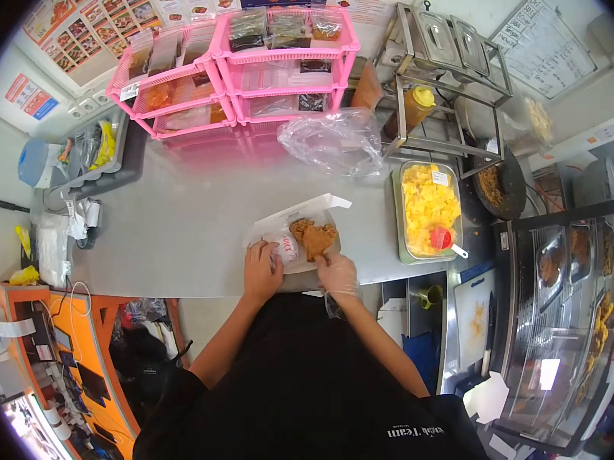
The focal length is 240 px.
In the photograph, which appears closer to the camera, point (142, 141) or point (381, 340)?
point (381, 340)

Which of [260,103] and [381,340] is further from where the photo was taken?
[260,103]

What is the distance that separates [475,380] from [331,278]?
0.785 metres

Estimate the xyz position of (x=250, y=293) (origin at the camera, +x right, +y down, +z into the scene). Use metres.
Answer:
(-0.134, 0.149, 0.527)

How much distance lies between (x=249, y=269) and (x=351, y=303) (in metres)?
0.250

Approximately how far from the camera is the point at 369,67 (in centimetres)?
51.2

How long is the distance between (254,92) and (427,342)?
128.1cm

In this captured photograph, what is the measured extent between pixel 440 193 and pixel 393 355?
1.581 feet

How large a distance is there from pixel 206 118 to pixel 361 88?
496 millimetres

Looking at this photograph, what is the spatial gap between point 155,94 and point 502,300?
1350 mm

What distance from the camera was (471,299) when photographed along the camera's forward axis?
0.645 m

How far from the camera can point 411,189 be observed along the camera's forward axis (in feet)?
2.016

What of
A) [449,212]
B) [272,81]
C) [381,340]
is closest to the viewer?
[381,340]

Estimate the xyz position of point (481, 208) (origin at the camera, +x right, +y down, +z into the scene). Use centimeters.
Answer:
(65.7, -8.4, 70.9)

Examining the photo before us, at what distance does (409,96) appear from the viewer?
51.1cm

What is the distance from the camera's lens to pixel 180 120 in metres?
0.663

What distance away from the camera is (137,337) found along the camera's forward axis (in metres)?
1.074

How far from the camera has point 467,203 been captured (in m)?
0.715

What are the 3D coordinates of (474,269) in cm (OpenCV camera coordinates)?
(58.6, 14.1, 66.4)

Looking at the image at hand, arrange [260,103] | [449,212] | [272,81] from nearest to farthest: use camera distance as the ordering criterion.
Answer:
[272,81] < [449,212] < [260,103]

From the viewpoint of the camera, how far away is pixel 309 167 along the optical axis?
26.52 inches

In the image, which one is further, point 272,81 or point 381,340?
point 272,81

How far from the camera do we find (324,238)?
562mm
